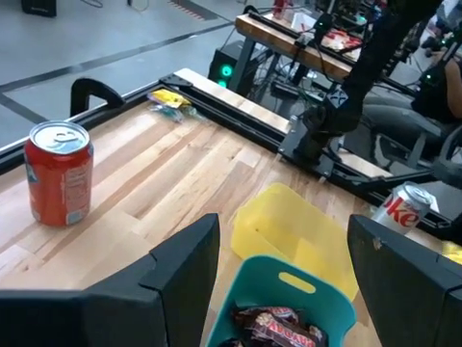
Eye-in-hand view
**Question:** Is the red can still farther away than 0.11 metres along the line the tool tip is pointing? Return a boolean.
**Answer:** true

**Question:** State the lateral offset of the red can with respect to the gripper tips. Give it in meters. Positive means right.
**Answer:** -0.224

